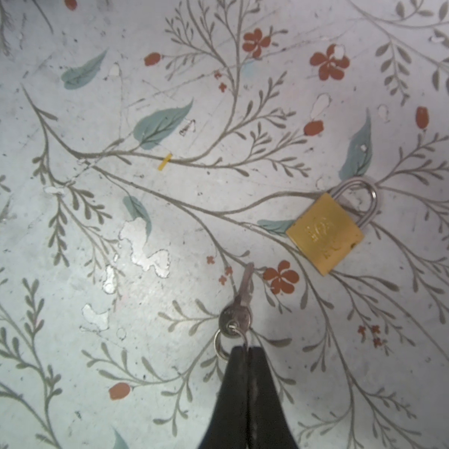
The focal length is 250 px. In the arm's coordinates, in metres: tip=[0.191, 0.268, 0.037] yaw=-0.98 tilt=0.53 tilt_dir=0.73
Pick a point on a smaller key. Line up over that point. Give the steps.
Smaller key: pixel (234, 315)
Spot straight below the gripper: (250, 337)
Offset right in the picture ≈ -0.007 m
Offset up in the picture ≈ 0.009 m
Picture right, in the arm's axes = (cos(yaw), sin(yaw)) = (cos(-0.98), sin(-0.98)) = (0.557, -0.830)
Picture up, in the arm's axes = (-sin(yaw), cos(yaw)) = (0.830, 0.557)
Move = offset right * picture right + offset up * picture up = -0.007 * (0.557, -0.830) + 0.009 * (0.830, 0.557) = (0.004, 0.011) m
New position = tip + move = (0.191, 0.268) + (0.004, 0.011) = (0.195, 0.279) m
Distance to move = sqrt(0.004^2 + 0.011^2) = 0.012 m
Already lined up (within 0.02 m)? 0.012 < 0.02, so yes
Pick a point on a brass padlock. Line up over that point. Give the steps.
Brass padlock: pixel (324, 232)
Spot straight below the gripper: (250, 337)
Offset right in the picture ≈ 0.033 m
Offset up in the picture ≈ 0.045 m
Picture right, in the arm's axes = (cos(yaw), sin(yaw)) = (cos(-0.98), sin(-0.98)) = (0.557, -0.830)
Picture up, in the arm's axes = (-sin(yaw), cos(yaw)) = (0.830, 0.557)
Move = offset right * picture right + offset up * picture up = 0.033 * (0.557, -0.830) + 0.045 * (0.830, 0.557) = (0.056, -0.002) m
New position = tip + move = (0.191, 0.268) + (0.056, -0.002) = (0.247, 0.266) m
Distance to move = sqrt(0.056^2 + (-0.002)^2) = 0.056 m
Already lined up (within 0.02 m)? 0.056 >= 0.02, so no
